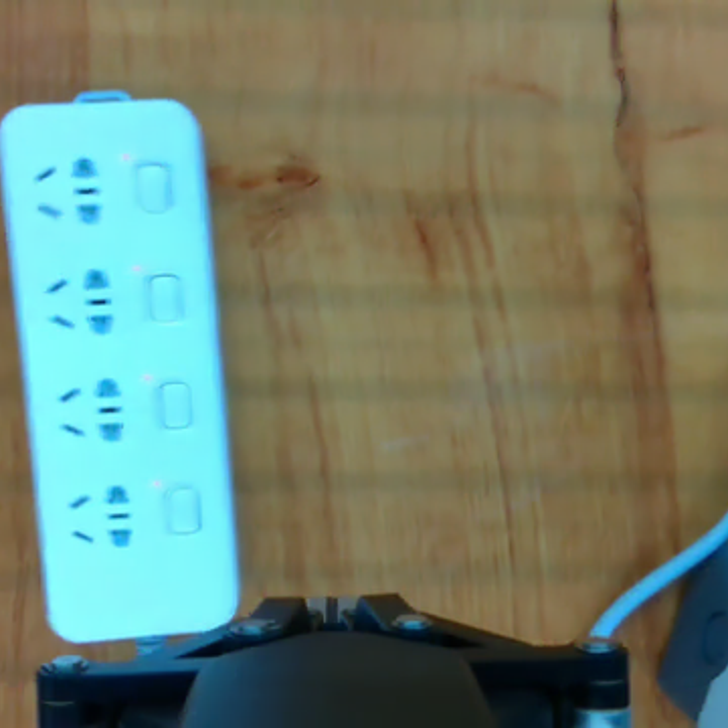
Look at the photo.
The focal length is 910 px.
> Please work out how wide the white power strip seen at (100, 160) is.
roughly 75mm
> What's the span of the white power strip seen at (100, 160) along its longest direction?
Around 207mm long.
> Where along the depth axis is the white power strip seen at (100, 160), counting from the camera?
It's about 347mm away.
